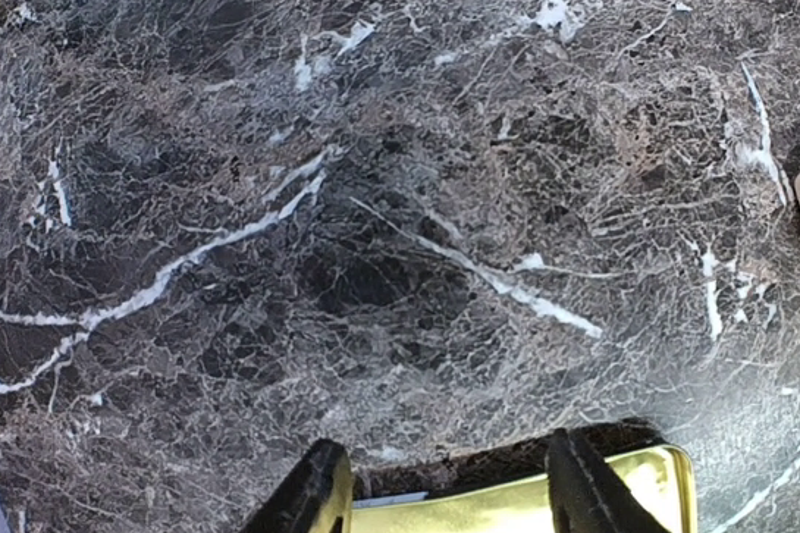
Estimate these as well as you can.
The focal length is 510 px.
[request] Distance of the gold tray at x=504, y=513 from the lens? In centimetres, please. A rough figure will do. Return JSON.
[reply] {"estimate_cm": 18}
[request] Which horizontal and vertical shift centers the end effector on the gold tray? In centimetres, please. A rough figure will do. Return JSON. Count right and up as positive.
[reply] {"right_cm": 3, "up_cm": -11}
